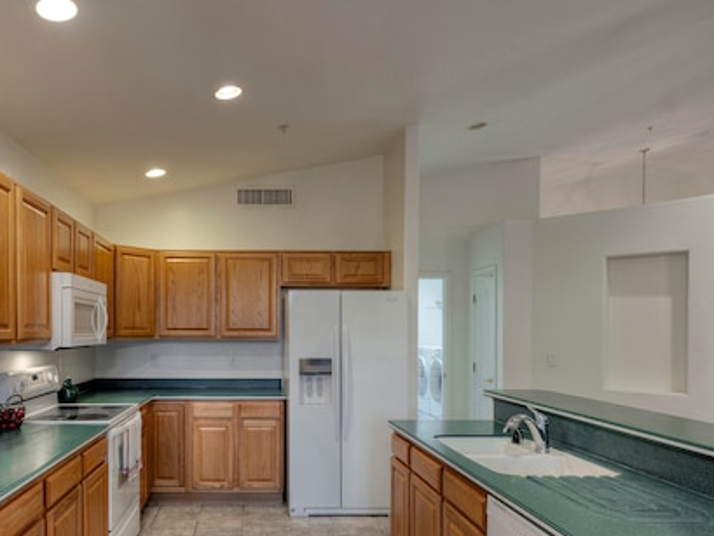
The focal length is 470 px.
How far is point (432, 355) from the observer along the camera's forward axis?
5998mm

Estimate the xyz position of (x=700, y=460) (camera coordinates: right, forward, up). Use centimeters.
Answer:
(119, 181, -68)

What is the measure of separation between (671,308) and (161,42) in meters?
5.05

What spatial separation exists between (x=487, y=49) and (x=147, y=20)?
76.1 inches

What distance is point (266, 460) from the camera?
3812 mm

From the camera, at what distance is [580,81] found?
12.6 feet

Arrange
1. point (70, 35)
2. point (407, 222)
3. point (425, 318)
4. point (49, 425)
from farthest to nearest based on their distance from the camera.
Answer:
1. point (425, 318)
2. point (407, 222)
3. point (49, 425)
4. point (70, 35)

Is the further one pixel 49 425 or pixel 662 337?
pixel 662 337

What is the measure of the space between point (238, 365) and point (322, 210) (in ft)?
5.63

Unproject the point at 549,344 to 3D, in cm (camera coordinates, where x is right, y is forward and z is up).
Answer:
(195, 524, -82)

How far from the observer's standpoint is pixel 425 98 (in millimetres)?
3553

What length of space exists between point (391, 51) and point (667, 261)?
3802mm

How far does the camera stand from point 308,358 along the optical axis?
3774mm

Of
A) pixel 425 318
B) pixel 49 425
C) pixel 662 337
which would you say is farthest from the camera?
pixel 425 318

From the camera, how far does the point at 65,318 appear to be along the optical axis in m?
2.50

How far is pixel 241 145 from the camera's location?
3.70m

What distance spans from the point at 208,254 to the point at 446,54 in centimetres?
246

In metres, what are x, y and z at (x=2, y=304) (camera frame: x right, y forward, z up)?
(-1.63, 1.96, -0.17)

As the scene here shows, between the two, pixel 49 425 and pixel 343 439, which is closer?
pixel 49 425

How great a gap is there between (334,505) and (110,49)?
11.2ft

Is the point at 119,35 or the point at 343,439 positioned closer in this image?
the point at 119,35

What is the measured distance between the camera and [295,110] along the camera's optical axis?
3290 mm

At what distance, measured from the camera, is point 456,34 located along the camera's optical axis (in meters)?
2.75
